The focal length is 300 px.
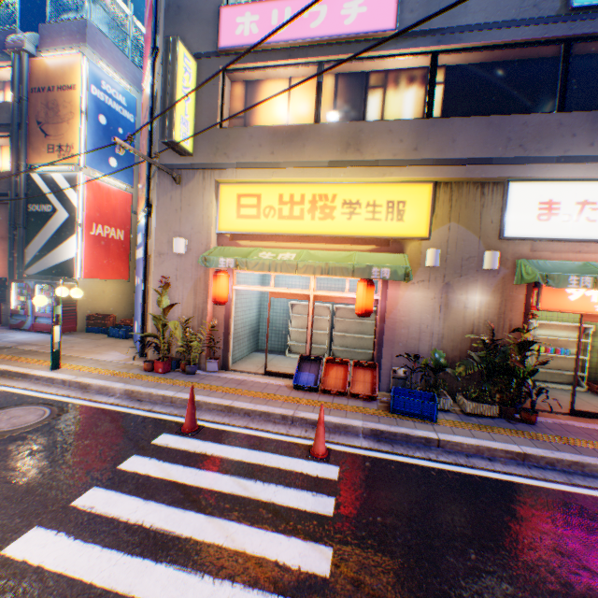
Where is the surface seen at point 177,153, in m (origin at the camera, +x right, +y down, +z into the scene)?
(-3.34, -4.02, 8.27)

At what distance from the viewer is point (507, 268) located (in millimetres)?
7094

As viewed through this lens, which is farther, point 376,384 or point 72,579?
point 376,384

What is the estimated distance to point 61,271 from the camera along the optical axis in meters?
12.5

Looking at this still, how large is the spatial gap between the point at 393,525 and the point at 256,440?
8.53 ft

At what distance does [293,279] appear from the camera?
11352mm

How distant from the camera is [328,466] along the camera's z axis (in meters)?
4.75

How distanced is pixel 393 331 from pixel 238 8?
9.33 m

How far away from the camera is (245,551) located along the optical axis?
10.4 ft

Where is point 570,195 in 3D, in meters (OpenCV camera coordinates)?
(6.03, -2.29, 6.64)

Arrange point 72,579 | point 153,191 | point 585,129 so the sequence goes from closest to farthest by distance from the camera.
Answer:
point 72,579, point 585,129, point 153,191

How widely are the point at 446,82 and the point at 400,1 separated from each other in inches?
83.8

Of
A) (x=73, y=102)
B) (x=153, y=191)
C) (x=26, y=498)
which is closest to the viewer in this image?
(x=26, y=498)

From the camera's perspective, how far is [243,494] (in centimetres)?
400

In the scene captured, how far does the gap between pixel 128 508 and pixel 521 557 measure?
180 inches

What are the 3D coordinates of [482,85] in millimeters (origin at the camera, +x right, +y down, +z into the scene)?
(4550, -5291, 7410)

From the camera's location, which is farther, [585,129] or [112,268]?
[112,268]

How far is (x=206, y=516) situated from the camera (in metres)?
3.60

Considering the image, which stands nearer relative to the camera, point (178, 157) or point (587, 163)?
point (587, 163)

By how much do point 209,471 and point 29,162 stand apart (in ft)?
50.9

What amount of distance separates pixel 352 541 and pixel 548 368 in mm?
9635

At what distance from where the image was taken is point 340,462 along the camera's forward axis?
4898 millimetres

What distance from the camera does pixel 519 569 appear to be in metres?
3.17
